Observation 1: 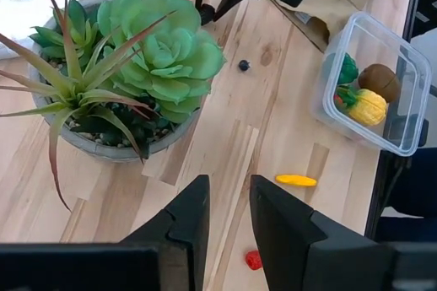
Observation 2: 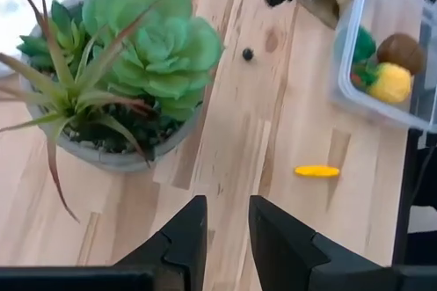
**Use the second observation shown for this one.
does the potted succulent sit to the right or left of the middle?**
left

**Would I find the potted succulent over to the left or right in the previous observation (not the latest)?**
left

